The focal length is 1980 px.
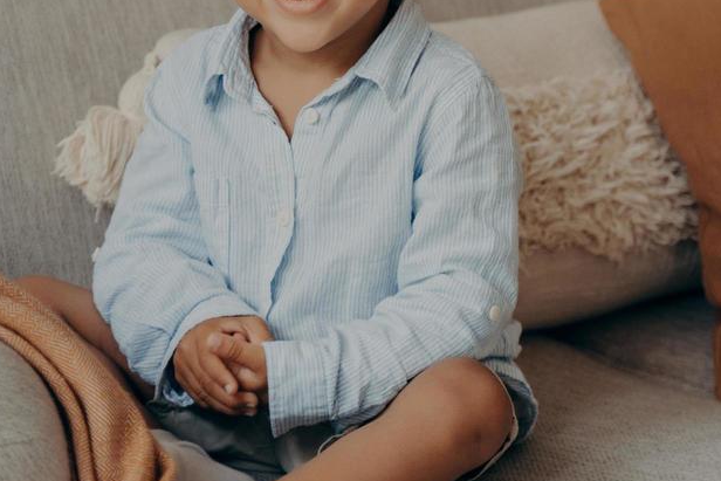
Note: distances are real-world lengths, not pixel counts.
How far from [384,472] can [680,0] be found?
2.25 feet

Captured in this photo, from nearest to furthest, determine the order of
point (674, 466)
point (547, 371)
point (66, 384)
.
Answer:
point (66, 384), point (674, 466), point (547, 371)

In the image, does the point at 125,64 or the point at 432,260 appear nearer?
the point at 432,260

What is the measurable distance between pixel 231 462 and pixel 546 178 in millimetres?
431

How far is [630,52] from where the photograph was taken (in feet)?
6.07

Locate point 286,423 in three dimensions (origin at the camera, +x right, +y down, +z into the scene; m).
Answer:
(-0.05, 0.13, 1.45)

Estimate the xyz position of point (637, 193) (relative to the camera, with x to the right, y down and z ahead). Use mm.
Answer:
(258, -43, 1839)

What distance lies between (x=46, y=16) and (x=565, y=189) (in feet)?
1.60

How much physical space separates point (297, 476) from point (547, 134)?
0.55 metres

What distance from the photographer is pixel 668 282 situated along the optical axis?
1927mm

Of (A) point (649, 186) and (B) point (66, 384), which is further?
(A) point (649, 186)

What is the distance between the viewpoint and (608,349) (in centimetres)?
192

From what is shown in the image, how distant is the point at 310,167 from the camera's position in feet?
4.99

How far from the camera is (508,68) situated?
1.81m

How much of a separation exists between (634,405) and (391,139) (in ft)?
1.18

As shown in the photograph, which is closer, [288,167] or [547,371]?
[288,167]

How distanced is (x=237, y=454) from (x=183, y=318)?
0.37 ft

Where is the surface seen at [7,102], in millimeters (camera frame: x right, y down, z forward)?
(-302, -119, 1720)

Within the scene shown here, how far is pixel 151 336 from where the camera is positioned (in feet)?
5.04

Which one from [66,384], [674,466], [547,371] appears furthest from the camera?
[547,371]

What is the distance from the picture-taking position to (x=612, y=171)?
1829 millimetres

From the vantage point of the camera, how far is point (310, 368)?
144cm

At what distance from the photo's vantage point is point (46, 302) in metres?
1.62
